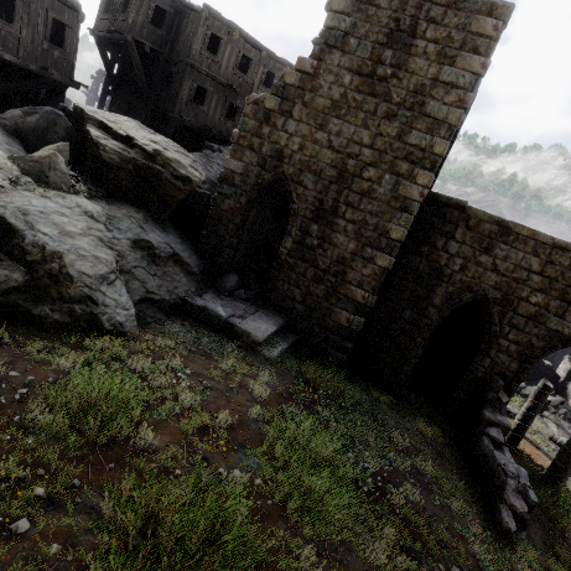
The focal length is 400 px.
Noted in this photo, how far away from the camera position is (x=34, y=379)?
577 cm

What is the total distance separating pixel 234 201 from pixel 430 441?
9.12 m

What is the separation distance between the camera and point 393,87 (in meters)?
10.9

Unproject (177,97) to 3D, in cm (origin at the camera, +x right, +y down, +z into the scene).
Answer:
(-591, -1028, 2175)

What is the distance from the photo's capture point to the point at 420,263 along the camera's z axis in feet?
40.4

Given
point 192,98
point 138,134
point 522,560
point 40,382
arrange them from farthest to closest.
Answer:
point 192,98 → point 138,134 → point 522,560 → point 40,382

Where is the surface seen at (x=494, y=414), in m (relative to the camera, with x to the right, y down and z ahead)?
(6.07, 3.74, 11.54)

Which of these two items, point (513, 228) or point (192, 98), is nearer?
point (513, 228)

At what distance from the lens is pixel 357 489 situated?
23.3 feet

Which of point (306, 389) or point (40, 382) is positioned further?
point (306, 389)

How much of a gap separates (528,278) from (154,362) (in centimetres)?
1039

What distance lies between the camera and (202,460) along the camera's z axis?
5.79 metres

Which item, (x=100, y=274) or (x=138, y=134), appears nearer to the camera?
(x=100, y=274)

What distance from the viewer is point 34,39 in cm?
1538

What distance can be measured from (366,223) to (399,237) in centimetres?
103

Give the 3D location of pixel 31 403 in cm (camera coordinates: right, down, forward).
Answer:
(-342, 158, 526)

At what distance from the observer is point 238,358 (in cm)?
969

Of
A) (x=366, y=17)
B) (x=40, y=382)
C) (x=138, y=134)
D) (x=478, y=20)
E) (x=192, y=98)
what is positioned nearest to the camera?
(x=40, y=382)

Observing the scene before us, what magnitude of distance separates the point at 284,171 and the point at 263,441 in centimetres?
802

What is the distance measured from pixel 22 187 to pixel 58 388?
5752mm

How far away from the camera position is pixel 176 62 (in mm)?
21816

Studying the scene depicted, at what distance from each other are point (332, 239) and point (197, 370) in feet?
19.3

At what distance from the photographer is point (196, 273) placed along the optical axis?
12.1m
